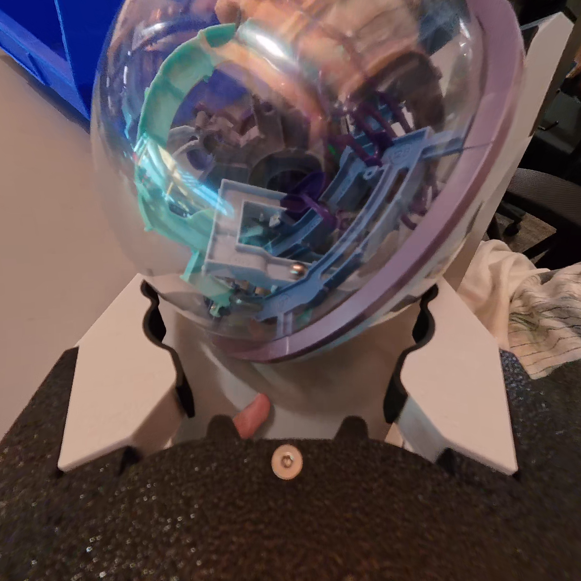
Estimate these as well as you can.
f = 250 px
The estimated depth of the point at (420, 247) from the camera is 6.3 cm.
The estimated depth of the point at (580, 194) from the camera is 36.8 cm.
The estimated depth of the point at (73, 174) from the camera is 20.7 cm.
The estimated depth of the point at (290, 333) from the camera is 8.0 cm.
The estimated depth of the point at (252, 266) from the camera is 7.5 cm.
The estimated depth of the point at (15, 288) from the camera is 15.8 cm.
